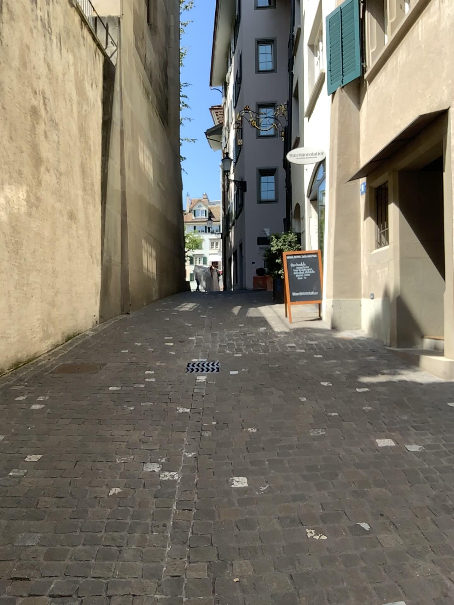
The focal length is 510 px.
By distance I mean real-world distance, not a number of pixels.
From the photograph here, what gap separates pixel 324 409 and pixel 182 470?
4.63 ft

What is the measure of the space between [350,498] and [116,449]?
1.49 metres

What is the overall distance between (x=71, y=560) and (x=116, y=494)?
1.80 feet

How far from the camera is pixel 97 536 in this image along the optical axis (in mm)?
2314

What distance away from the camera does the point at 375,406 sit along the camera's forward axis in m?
3.94

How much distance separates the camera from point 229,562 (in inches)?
84.8

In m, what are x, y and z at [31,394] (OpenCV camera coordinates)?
(-1.68, 0.80, 4.32)

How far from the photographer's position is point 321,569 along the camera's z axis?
2.08 m

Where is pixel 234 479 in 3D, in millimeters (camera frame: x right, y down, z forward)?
(35, 1009, 2867)

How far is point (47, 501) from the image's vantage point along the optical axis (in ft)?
8.59

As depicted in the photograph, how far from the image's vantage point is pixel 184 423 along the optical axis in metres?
3.75

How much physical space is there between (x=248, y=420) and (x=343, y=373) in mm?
1482

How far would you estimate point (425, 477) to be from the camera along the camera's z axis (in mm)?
2807

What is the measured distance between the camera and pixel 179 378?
4.88 m

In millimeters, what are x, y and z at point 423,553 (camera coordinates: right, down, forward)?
(829, 1071, 2160)

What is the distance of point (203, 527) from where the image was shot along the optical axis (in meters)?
2.41
